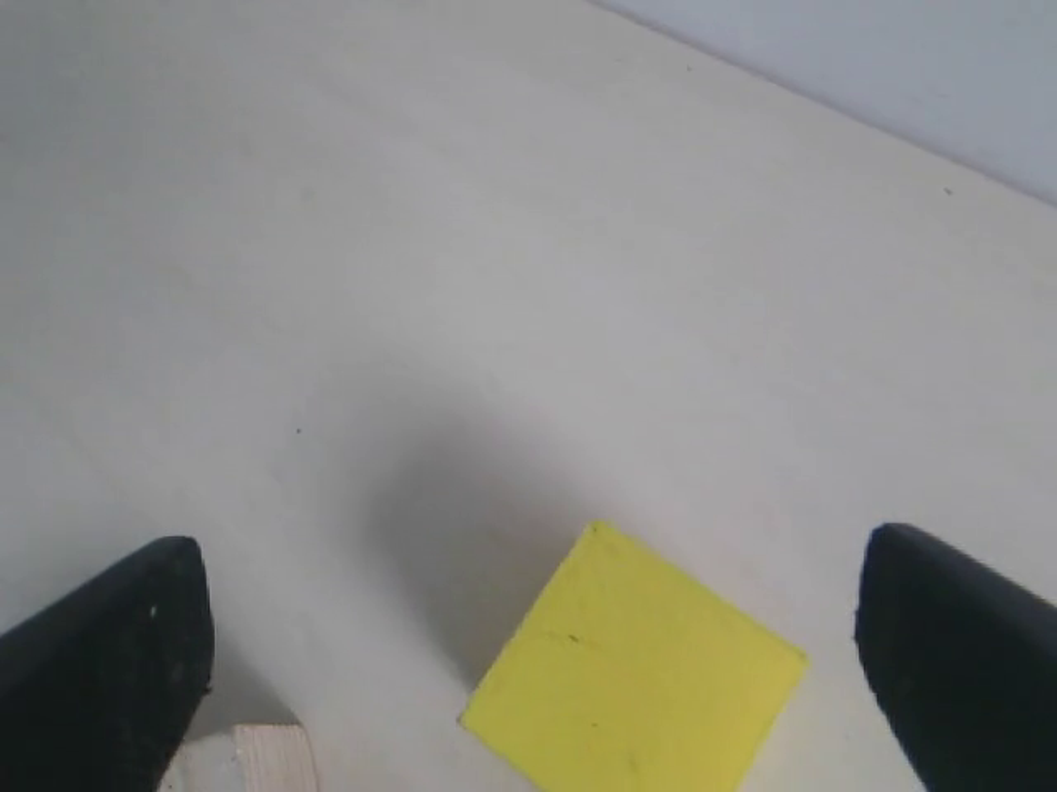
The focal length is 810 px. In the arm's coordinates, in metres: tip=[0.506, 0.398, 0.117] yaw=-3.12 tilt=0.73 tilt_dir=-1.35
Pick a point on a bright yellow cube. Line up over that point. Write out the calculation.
Bright yellow cube: pixel (636, 683)
Spot straight below the gripper: (584, 622)
Error right in the picture ≈ 0.012 m
Error up in the picture ≈ -0.014 m
Picture right, in the arm's axes = (cos(yaw), sin(yaw)) = (cos(-3.12), sin(-3.12)) = (-1.000, -0.022)
Picture up, in the arm's axes = (-sin(yaw), cos(yaw)) = (0.022, -1.000)
Move = error right * picture right + error up * picture up = 0.012 * (-1.000, -0.022) + (-0.014) * (0.022, -1.000) = (-0.012, 0.014) m
Goal = tip + move = (0.506, 0.398) + (-0.012, 0.014) = (0.494, 0.412) m
Distance to move = sqrt((-0.012)^2 + 0.014^2) = 0.018 m
Lined up to begin with (within 0.02 m)? 0.018 < 0.02, so yes
